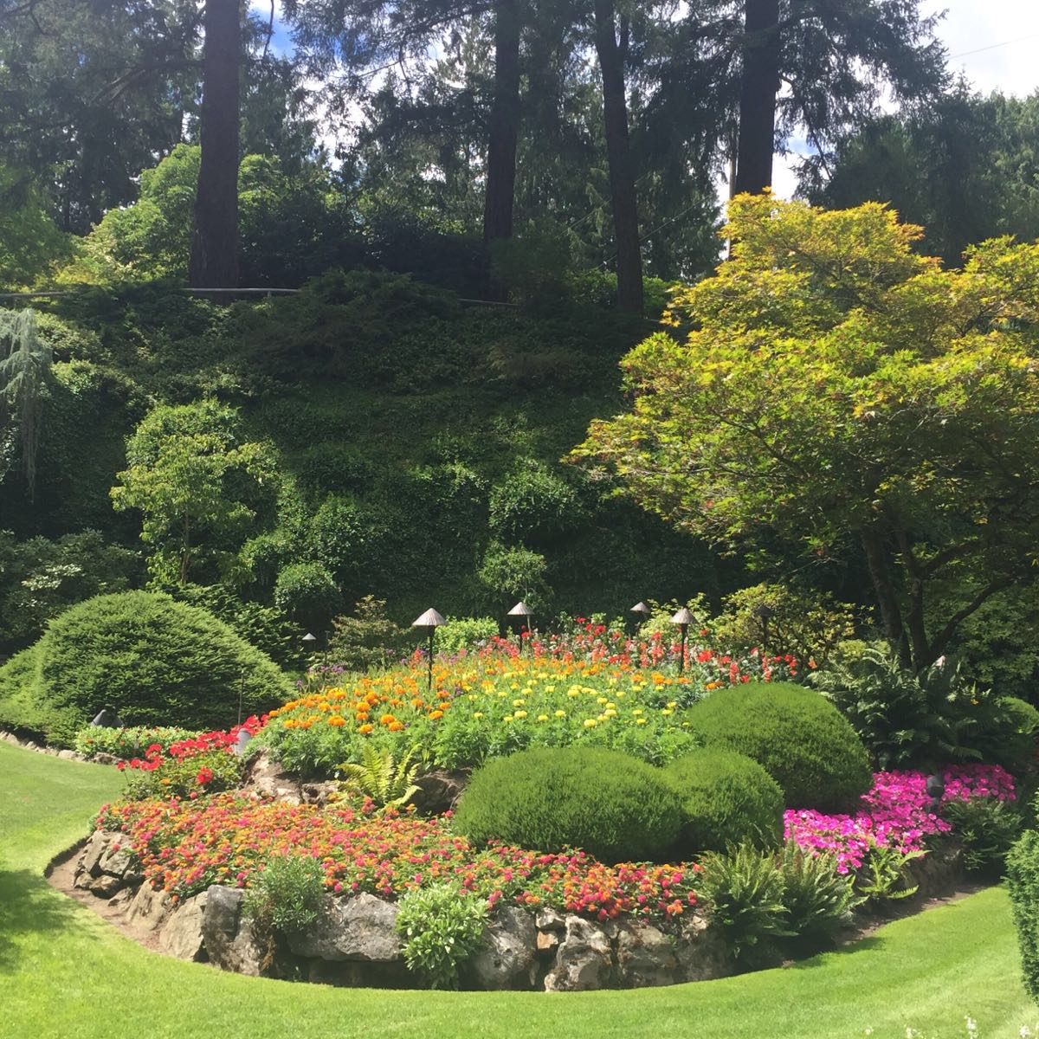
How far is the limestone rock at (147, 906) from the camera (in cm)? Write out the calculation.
Edge pixels: (150, 883), (128, 924)
Physical span ≈ 28.9 cm
Apparent span = sqrt((150 - 128)^2 + (924 - 883)^2) = 47 px
Focal length ≈ 940 px
Depth = focal length * physical span / apparent span = 940 * 28.9 / 47 = 578.0 cm
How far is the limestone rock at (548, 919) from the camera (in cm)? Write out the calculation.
Edge pixels: (535, 919), (565, 919)
Physical span ≈ 16.6 cm
Apparent span = 565 - 535 = 30 px
Depth = focal length * physical span / apparent span = 940 * 16.6 / 30 = 520.1 cm
